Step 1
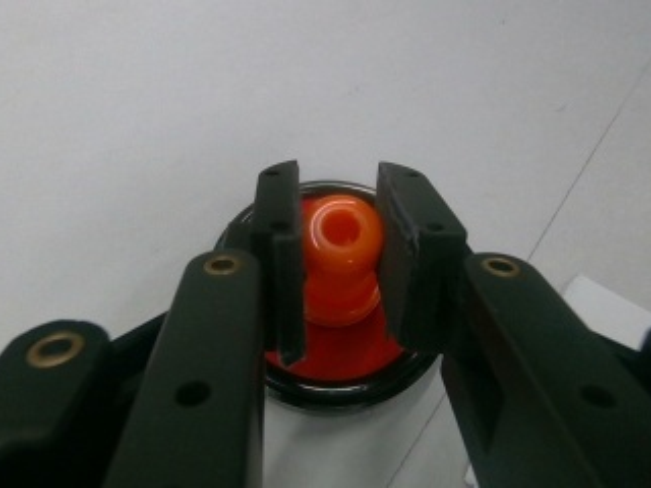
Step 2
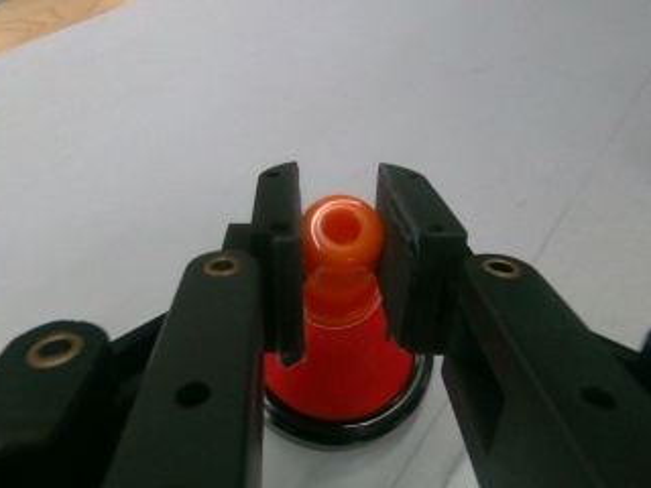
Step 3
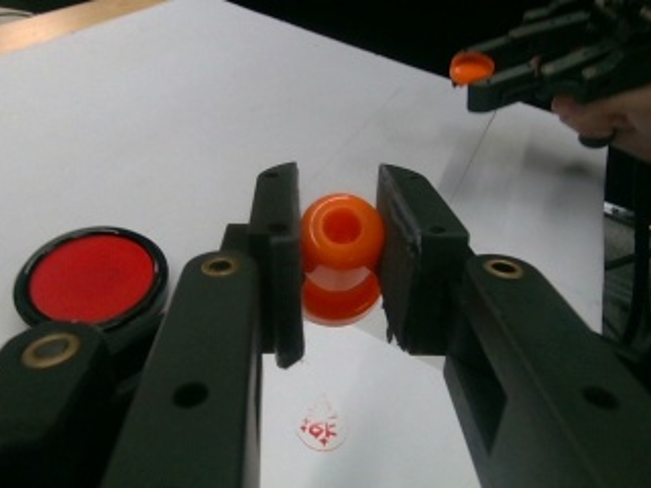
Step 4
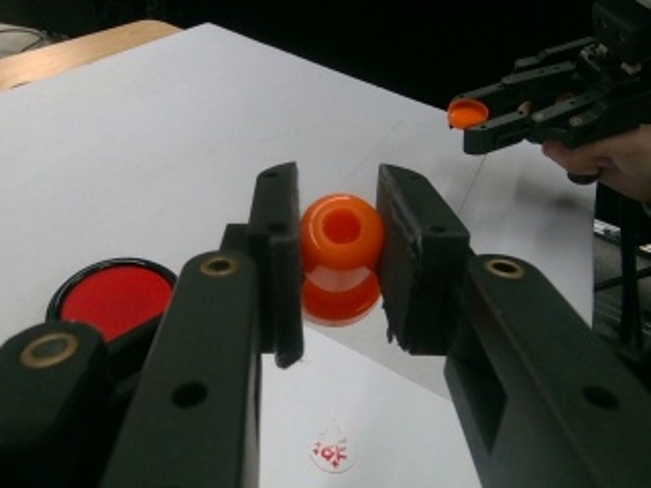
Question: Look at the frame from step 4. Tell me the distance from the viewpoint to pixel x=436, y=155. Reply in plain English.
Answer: Along the camera's viewing axis, pixel x=436, y=155 is 426 mm out.

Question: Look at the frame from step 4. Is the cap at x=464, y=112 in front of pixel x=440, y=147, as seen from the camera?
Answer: yes

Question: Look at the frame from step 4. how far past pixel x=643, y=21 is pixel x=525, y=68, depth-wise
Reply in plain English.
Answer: Pixel x=525, y=68 is farther from the camera than pixel x=643, y=21 by 68 mm.

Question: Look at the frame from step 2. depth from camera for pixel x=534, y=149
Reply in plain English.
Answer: Pixel x=534, y=149 is at a depth of 237 mm.

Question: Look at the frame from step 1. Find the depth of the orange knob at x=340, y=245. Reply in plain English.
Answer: The range from the camera to the orange knob at x=340, y=245 is 99 mm.

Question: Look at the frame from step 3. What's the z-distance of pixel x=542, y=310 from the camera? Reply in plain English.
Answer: The depth at pixel x=542, y=310 is 62 mm.

